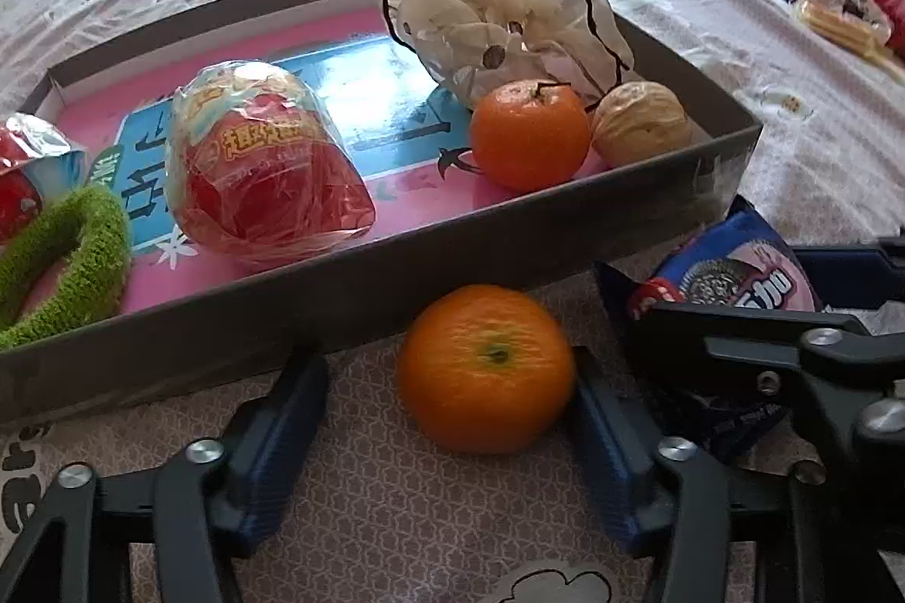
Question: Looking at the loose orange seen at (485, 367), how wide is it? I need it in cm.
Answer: approximately 3.8 cm

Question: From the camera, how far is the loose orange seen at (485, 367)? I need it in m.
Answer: approximately 0.091 m

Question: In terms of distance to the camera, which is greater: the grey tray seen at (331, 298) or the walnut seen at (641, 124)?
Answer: the walnut

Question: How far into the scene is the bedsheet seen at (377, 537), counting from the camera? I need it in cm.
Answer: approximately 9.0 cm

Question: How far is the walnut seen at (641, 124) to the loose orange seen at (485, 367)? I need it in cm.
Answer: approximately 9.1 cm

